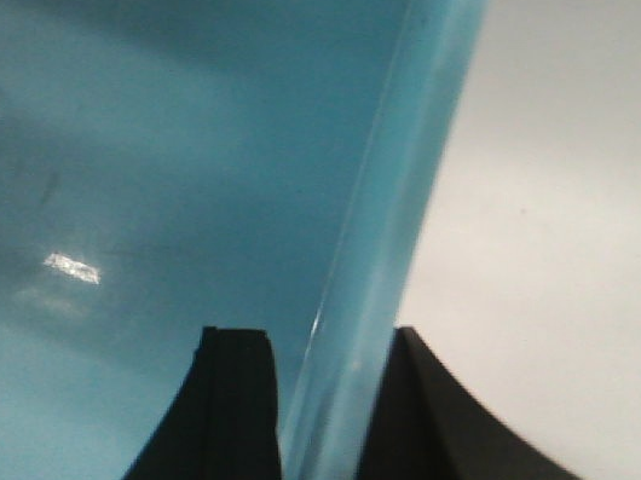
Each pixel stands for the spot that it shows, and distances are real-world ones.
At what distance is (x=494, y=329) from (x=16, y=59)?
0.244 metres

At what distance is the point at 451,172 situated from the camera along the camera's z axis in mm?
313

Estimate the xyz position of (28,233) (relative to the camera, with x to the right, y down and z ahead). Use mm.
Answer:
(-96, -2, 198)

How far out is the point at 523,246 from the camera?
32.5 cm

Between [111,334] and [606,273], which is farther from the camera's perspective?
[606,273]

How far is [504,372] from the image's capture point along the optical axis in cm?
30.2

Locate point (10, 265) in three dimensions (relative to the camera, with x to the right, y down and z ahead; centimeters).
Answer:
(-10.2, 0.8, 19.8)

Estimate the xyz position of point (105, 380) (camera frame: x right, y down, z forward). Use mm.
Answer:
(-71, 46, 202)

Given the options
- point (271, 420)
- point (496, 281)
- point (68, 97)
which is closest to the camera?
point (271, 420)

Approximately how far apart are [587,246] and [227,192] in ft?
0.702

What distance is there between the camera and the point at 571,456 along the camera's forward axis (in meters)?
0.258

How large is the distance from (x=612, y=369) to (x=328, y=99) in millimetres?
206

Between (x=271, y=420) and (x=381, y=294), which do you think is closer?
(x=271, y=420)

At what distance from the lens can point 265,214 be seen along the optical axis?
0.205m

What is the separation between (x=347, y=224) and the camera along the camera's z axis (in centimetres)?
20.9

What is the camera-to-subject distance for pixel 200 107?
19.8 centimetres

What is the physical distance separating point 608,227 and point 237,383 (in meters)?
0.287

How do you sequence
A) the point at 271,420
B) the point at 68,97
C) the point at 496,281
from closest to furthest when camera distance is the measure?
the point at 271,420
the point at 68,97
the point at 496,281

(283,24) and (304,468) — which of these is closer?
(304,468)

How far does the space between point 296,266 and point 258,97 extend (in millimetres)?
60

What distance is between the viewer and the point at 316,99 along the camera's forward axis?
0.205 m

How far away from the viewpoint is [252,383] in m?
0.096

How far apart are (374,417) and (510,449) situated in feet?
0.071
